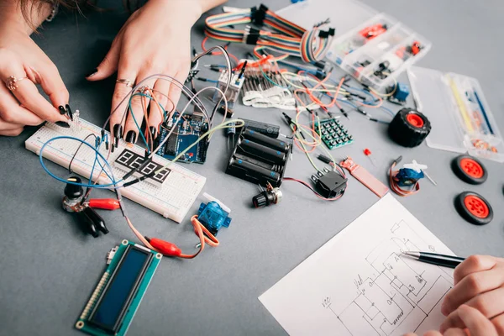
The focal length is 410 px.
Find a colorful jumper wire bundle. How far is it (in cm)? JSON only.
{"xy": [272, 37], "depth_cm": 46.5}
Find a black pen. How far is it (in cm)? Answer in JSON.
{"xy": [436, 259], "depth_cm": 35.5}
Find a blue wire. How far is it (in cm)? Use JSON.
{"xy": [76, 183], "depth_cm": 30.6}
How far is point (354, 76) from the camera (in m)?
0.485
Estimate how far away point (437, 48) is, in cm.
57.0
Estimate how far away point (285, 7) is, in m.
0.520
